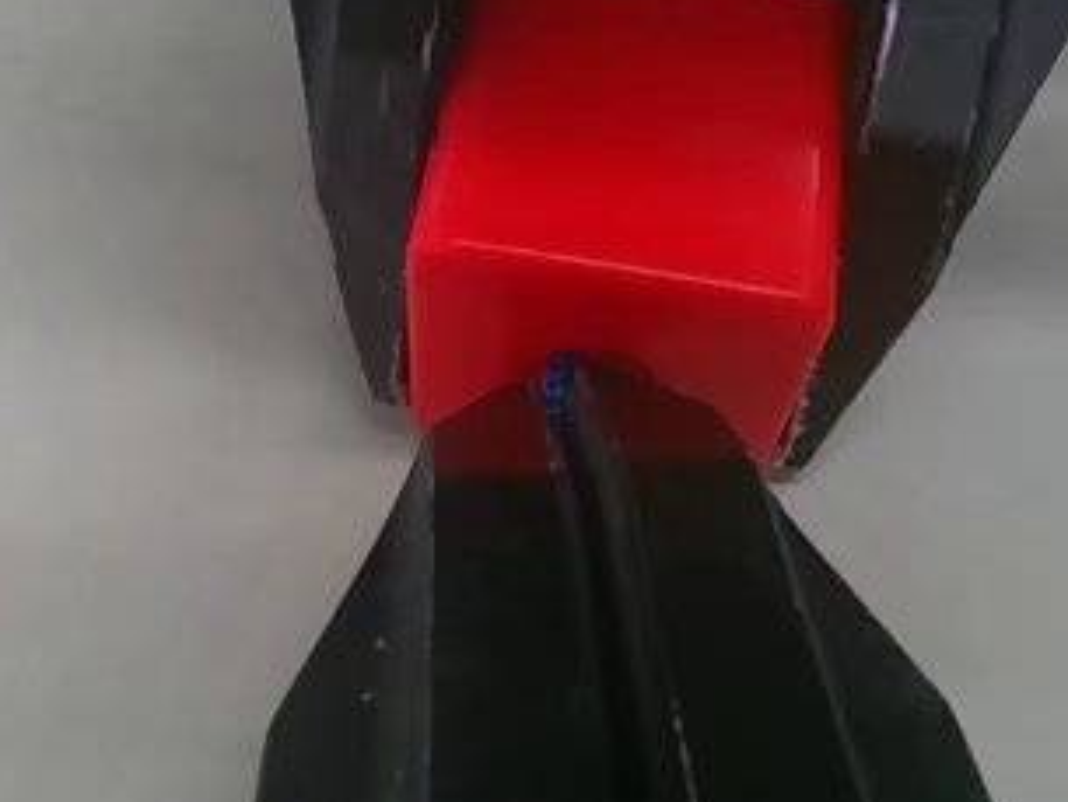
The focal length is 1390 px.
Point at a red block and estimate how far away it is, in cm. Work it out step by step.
Location: (632, 162)
Edges: (426, 179), (837, 225)
Size in pixels = sqrt((837 - 426)^2 + (225 - 179)^2) = 414 px
Actual size ≈ 2.9 cm
Depth = focal length * actual size / size in pixels = 1390 * 2.9 / 414 = 9.7 cm
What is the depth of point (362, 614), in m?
0.07
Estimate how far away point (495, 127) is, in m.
0.10
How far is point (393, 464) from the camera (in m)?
0.12
